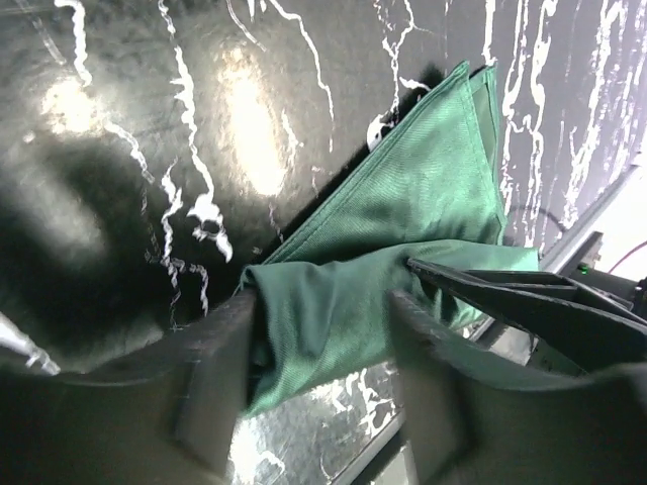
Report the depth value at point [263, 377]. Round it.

14 centimeters.

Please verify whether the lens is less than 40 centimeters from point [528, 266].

Yes.

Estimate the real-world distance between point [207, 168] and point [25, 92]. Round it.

5 centimeters.

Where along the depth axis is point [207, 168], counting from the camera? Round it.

13 centimeters.

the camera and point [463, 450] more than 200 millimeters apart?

No.

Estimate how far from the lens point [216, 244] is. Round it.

14 centimeters.

